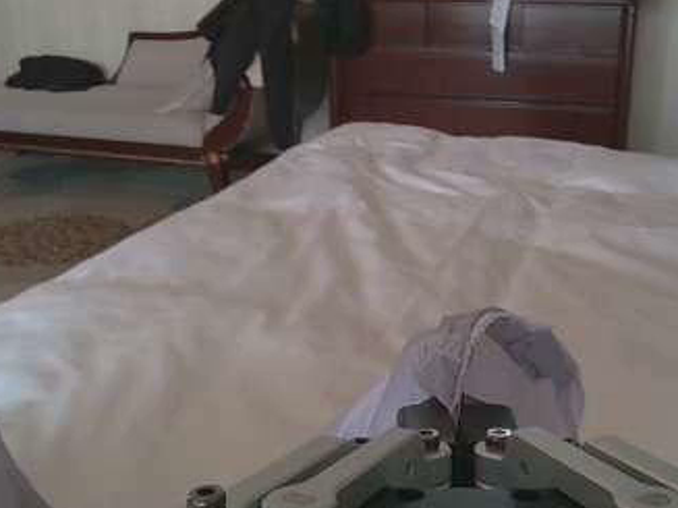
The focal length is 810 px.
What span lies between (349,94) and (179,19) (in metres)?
1.165

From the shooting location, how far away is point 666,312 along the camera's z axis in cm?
81.3

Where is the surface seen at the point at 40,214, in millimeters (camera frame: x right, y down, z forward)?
(-1196, -161, 3369)

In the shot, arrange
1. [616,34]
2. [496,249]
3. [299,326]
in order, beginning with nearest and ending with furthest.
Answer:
[299,326]
[496,249]
[616,34]

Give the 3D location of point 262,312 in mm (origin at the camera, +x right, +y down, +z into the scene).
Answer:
(-74, 56, 804)

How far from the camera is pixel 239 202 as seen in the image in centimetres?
121.9

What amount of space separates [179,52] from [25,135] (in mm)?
809

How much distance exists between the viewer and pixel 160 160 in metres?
3.363

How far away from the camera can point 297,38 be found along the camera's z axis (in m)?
3.183

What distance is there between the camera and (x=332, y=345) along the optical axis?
735mm

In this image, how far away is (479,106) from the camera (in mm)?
3064

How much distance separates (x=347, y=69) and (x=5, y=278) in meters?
1.468

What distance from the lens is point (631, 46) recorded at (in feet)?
9.208

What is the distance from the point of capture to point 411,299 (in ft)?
2.760

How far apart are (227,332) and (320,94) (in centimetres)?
270.2

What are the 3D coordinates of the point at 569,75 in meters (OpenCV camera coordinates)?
(0.846, -0.657, 2.907)

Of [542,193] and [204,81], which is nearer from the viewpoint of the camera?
[542,193]

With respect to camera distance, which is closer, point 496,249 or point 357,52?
point 496,249

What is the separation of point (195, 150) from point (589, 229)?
7.842 feet

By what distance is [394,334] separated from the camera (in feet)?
2.485

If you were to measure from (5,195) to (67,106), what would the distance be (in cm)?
46.9

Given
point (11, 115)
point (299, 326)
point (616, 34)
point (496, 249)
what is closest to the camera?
point (299, 326)

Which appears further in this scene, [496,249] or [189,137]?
[189,137]
